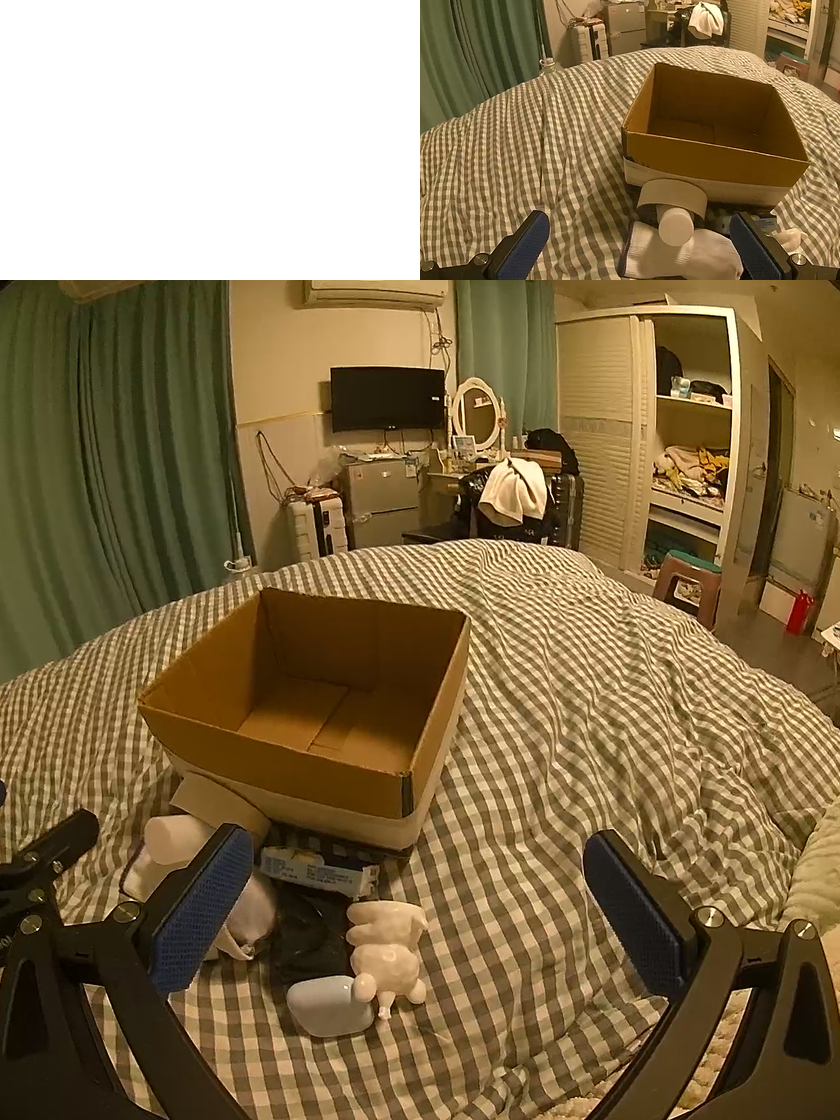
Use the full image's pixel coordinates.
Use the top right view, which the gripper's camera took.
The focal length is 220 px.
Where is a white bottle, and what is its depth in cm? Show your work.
Position in the image: (675, 226)
Edges: (658, 226), (694, 227)
Size in pixels = √((694 − 658)² + (227 − 226)²) = 36 px
Actual size ≈ 3.2 cm
Distance from the camera = focal length × actual size ÷ size in pixels = 220 × 3.2 ÷ 36 = 19.6 cm
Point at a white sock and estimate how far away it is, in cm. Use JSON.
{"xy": [683, 259], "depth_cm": 19.1}
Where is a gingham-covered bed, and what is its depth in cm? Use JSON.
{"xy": [505, 134], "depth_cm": 41.9}
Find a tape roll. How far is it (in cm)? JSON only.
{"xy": [673, 197], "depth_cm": 22.5}
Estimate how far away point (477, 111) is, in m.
0.471
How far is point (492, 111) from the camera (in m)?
0.476
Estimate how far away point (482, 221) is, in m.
0.273
